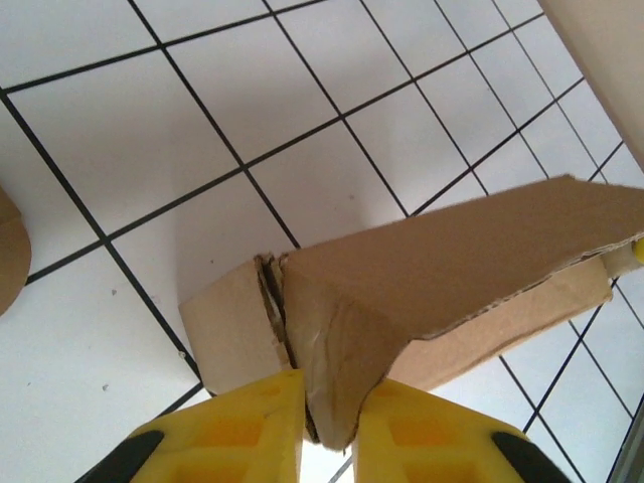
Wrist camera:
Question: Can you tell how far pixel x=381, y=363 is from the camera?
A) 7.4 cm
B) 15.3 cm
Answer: A

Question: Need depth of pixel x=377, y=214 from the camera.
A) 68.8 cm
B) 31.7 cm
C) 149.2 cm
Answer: B

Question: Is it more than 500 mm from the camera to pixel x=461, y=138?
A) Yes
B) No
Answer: B

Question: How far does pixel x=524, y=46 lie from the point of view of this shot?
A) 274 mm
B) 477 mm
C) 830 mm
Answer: B

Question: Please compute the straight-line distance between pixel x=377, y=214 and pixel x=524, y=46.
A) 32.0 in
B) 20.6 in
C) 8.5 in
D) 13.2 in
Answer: D

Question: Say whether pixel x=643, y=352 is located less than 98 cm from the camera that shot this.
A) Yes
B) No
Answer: A

